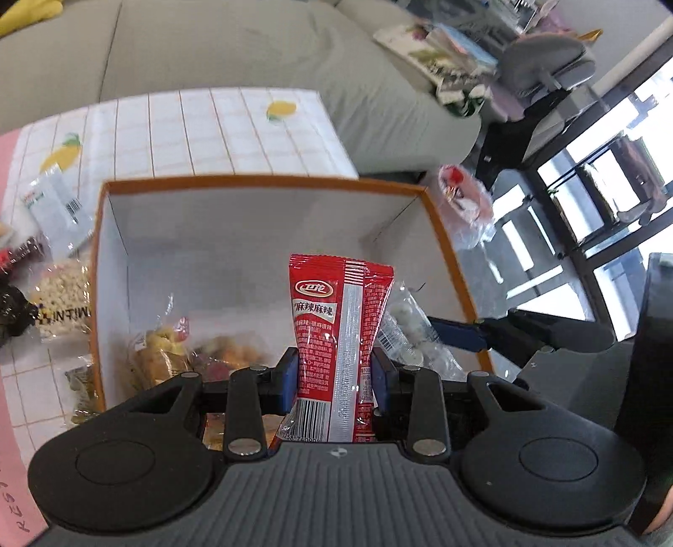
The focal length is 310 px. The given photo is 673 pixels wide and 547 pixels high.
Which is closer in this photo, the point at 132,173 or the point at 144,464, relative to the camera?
the point at 144,464

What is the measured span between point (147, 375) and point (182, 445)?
147 mm

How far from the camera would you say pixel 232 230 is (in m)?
0.28

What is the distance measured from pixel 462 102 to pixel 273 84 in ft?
1.89

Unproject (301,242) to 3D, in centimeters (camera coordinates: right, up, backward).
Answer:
(-4.1, 4.3, -34.6)

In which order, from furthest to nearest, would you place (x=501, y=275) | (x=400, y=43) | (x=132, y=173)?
1. (x=501, y=275)
2. (x=400, y=43)
3. (x=132, y=173)

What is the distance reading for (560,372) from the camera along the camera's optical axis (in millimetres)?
118

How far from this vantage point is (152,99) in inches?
13.63

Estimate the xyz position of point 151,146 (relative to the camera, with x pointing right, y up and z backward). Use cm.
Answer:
(-23.6, 17.1, -31.8)

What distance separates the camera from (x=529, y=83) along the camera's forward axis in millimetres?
820

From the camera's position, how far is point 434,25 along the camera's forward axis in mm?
711

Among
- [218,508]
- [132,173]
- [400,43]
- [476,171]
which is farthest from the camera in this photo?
[476,171]

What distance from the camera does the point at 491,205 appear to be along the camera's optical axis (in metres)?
0.89

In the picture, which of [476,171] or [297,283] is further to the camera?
[476,171]

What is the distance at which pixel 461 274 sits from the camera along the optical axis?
0.29 meters

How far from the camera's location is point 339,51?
0.57 metres

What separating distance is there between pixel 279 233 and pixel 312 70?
42.2 centimetres

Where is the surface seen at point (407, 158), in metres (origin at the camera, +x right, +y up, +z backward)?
(0.197, 0.349, -0.829)

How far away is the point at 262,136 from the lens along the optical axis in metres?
0.40

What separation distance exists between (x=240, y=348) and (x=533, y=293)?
1.94 meters

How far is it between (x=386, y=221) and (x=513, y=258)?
1.69m

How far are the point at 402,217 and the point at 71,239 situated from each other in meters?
0.36
